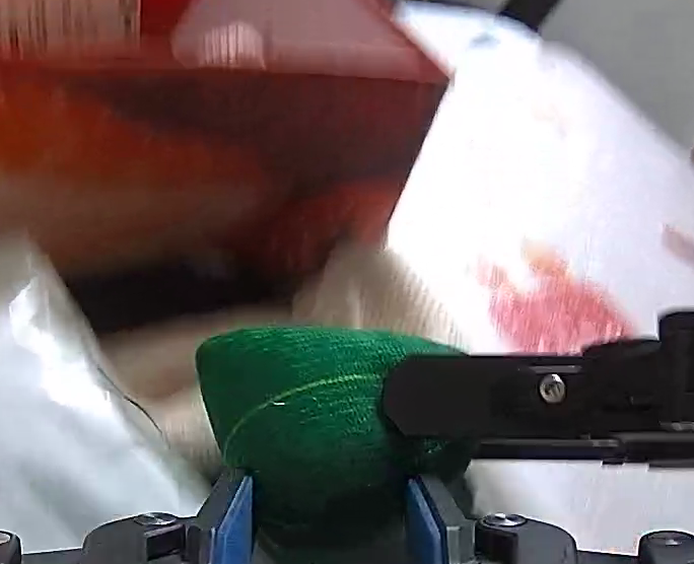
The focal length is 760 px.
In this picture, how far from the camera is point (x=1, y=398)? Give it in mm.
187
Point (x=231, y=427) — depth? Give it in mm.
162
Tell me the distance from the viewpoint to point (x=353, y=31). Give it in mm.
342
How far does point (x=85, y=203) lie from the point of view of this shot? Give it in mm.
253
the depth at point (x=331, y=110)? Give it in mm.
275
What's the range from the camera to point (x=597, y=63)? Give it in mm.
1226
